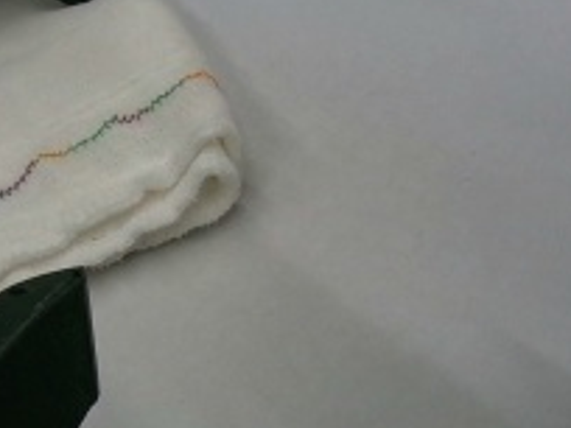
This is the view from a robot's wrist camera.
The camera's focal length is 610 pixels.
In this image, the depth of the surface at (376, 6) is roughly 20.4cm.
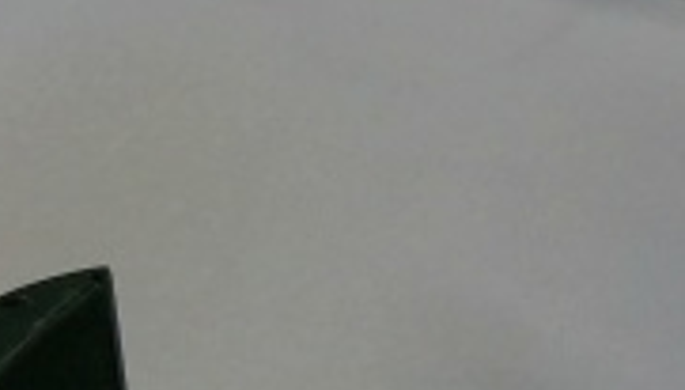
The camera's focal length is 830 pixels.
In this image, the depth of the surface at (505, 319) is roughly 16.7cm.
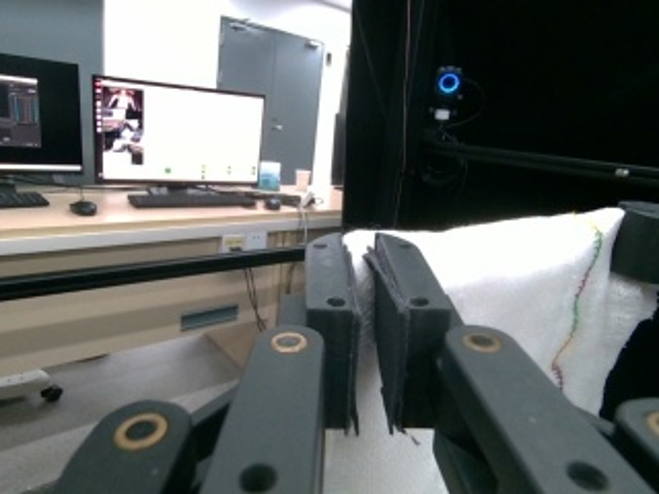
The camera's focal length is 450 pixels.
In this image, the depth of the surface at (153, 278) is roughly 100.3cm.
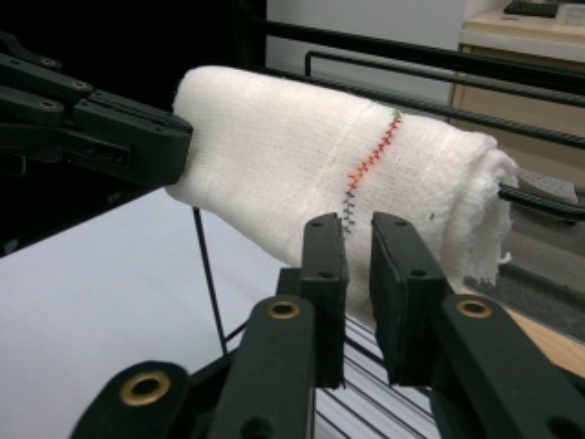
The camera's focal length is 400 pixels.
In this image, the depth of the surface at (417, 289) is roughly 7.1cm.
